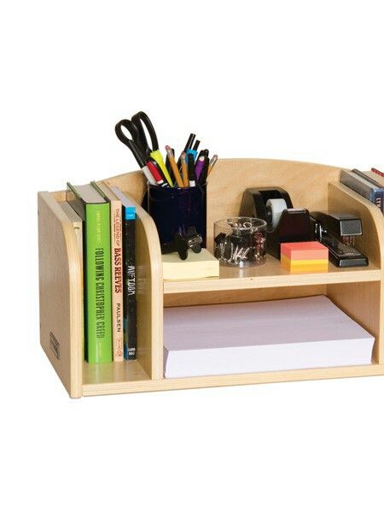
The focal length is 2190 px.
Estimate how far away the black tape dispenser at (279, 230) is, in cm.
445.2
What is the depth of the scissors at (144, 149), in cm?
444.0
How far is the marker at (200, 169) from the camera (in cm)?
444.9
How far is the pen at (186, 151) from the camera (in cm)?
448.3
